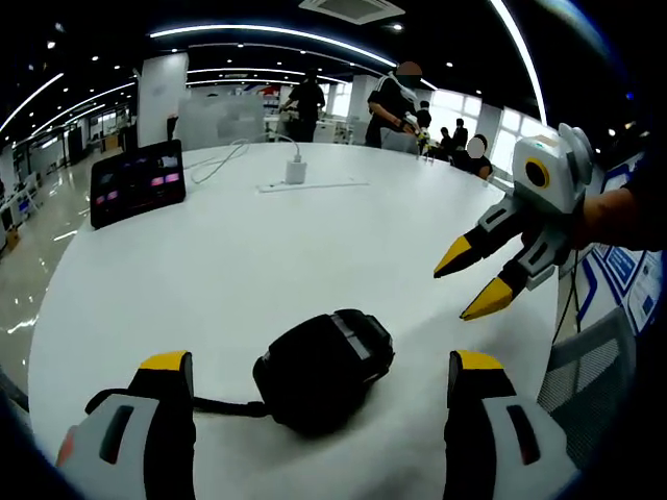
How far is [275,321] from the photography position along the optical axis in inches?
7.94

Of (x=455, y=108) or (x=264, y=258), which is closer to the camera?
(x=264, y=258)

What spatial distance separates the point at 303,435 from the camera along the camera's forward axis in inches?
4.68

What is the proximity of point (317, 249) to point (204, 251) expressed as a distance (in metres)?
0.156

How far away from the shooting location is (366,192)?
53.3 cm

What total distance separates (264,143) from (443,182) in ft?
2.789

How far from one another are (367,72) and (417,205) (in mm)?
6306

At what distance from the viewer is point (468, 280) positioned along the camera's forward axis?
300mm

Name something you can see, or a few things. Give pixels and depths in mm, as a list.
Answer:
- table [313, 245]: 314 mm
- tape measure [331, 357]: 97 mm

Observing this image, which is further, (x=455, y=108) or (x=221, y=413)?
(x=455, y=108)

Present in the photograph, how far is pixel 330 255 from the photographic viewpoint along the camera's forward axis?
30.1cm

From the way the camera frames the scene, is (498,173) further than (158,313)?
Yes

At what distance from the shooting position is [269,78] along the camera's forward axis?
464.2 centimetres

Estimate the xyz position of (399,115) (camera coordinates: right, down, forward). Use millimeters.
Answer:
(512, -994, 1296)

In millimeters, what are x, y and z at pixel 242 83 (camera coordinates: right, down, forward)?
(-2401, -4765, 4474)

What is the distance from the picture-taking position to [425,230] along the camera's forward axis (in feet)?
1.350

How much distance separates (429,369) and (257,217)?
33.0cm

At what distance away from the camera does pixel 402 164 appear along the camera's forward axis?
3.281ft
